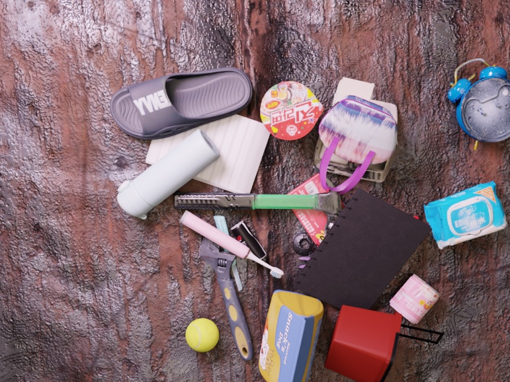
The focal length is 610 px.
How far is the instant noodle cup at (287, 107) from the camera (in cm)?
110.1
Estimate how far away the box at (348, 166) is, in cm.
112.7
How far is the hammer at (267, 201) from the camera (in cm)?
115.2
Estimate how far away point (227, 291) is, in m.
1.187
